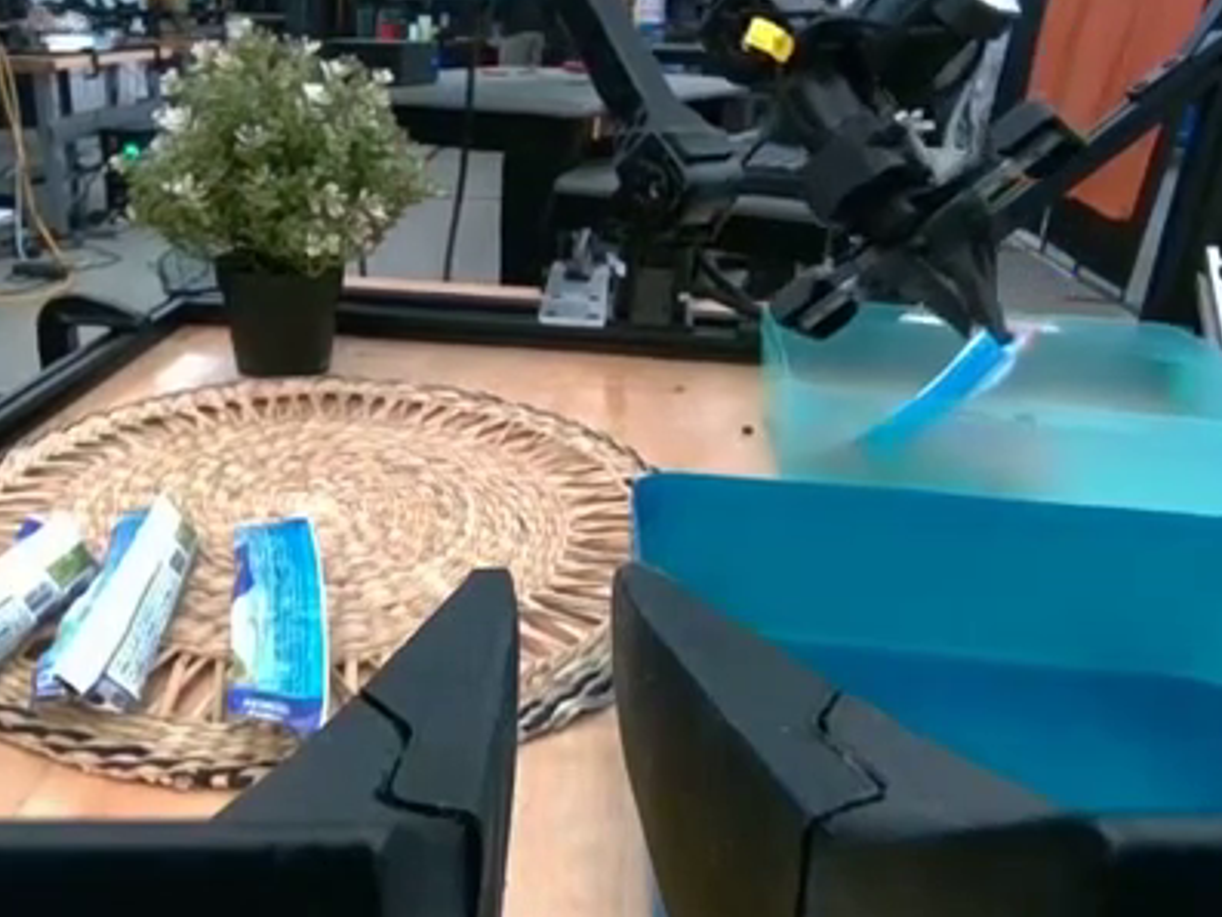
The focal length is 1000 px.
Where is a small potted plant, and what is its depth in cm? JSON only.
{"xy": [275, 180], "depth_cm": 58.9}
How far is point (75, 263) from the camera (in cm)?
382.8
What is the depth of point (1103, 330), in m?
0.632
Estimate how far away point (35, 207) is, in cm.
401.6
